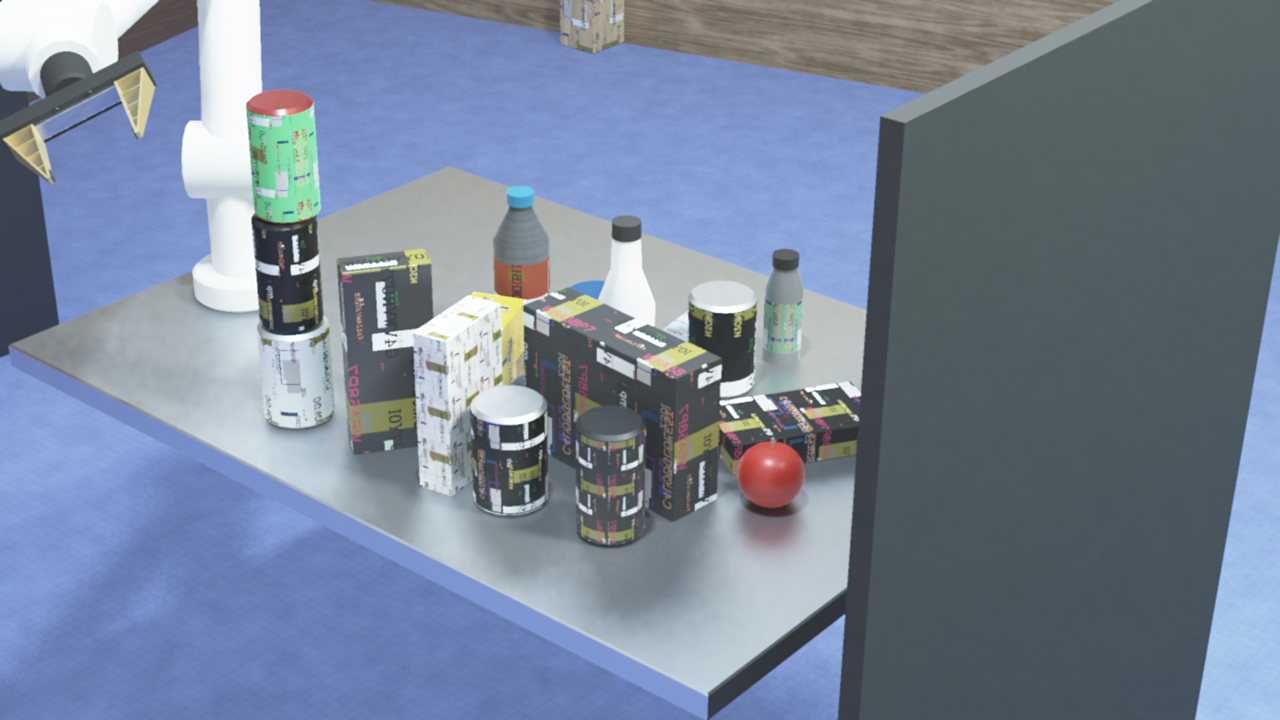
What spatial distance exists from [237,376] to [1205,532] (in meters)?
1.059

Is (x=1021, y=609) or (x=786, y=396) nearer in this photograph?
(x=1021, y=609)

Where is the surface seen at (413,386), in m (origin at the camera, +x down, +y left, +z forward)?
(0.027, 0.231, 2.043)

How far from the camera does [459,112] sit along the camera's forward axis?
15.871 ft

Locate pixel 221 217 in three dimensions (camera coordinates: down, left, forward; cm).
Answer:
(-16.5, 48.5, 231.8)

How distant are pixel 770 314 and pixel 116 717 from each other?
114.6 centimetres

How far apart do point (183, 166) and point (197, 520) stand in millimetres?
1050

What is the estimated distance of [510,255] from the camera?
2.204m

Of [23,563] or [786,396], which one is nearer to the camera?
[786,396]

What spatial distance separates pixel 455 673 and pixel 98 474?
833 mm

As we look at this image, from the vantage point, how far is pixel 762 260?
409.9 cm

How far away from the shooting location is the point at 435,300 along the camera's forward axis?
238.3 cm

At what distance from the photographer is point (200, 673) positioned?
9.308 feet

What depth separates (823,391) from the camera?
6.951ft

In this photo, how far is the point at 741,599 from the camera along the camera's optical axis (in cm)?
183.5

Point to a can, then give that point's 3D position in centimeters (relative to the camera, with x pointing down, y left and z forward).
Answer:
(610,475), at (10.8, 2.8, 187.0)

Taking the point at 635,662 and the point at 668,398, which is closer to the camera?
the point at 635,662

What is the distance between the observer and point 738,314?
2.128 metres
